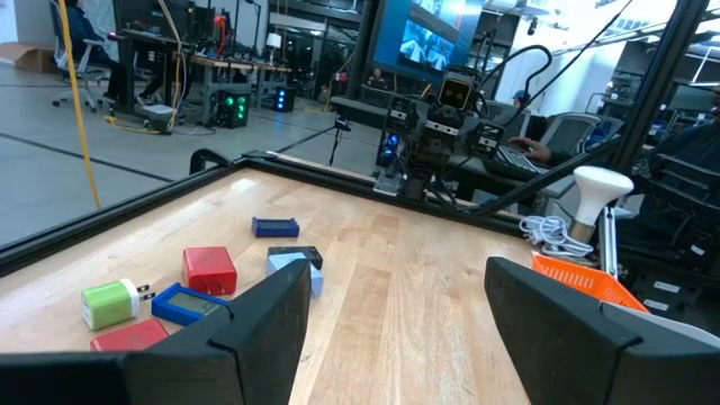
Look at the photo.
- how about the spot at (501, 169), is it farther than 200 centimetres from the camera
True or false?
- false
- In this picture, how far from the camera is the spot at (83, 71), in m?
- 3.591 metres.
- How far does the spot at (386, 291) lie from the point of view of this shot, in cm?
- Around 44.7 centimetres.
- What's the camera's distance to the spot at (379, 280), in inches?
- Depth: 18.5 inches.
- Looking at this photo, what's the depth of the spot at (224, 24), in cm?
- The depth is 385.7 centimetres.
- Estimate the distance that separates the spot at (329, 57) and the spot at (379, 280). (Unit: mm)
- I get 4825 millimetres.
